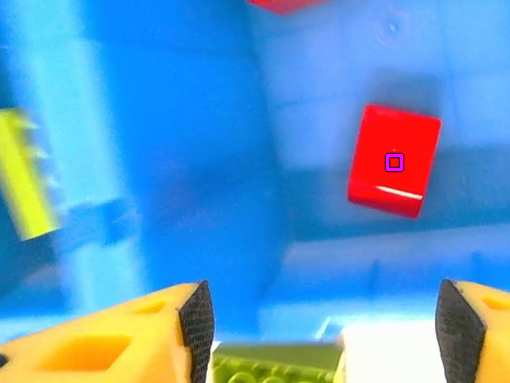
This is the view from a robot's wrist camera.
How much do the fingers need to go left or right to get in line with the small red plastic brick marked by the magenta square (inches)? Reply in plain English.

1.2 in right to line up with the small red plastic brick marked by the magenta square.

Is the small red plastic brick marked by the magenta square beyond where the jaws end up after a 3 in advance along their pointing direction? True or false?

True

